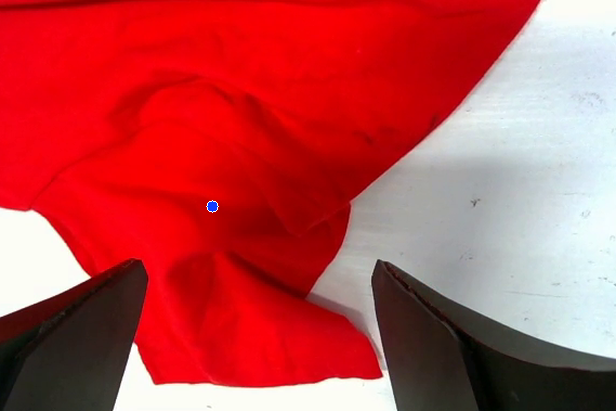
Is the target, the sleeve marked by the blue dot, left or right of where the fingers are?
left
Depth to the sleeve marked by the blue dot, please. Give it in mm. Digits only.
213
